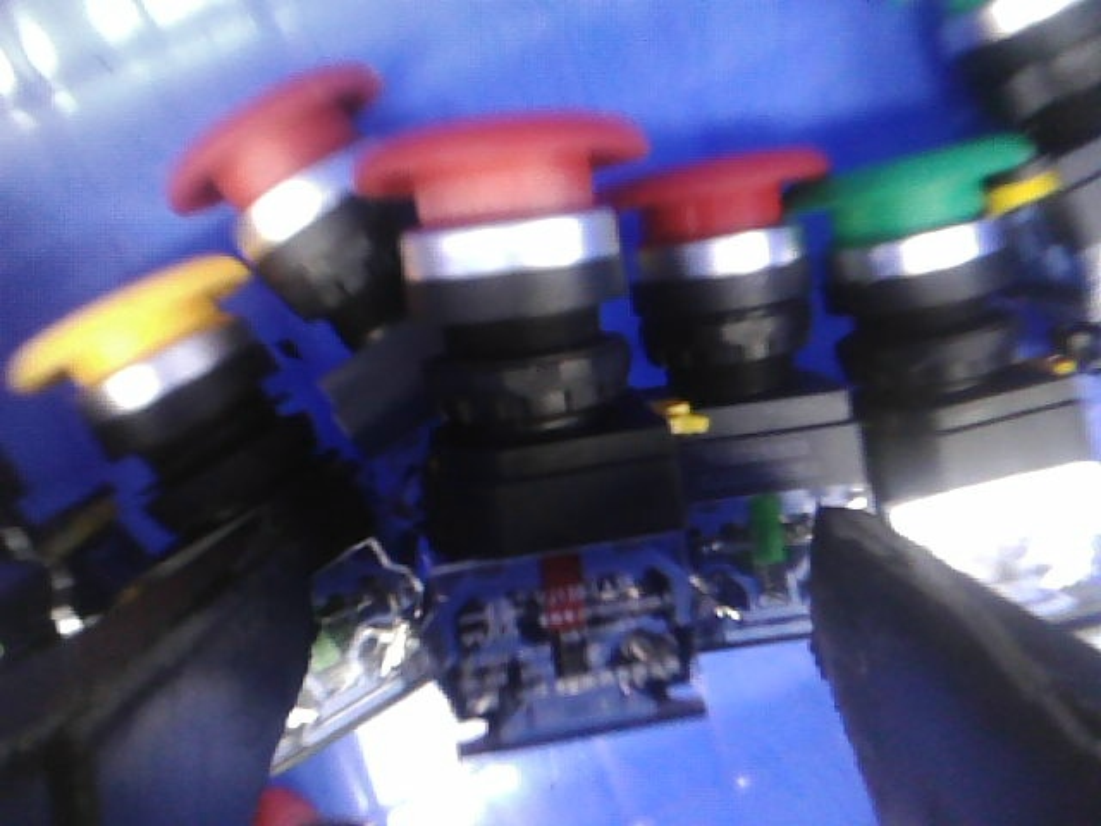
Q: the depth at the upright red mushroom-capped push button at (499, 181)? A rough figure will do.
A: The upright red mushroom-capped push button at (499, 181) sits about 10 centimetres away.
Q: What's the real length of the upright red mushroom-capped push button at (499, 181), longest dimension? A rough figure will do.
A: I'd put the upright red mushroom-capped push button at (499, 181) at 3 centimetres.
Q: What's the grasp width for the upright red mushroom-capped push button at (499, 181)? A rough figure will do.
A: That'd be about 1 centimetre.
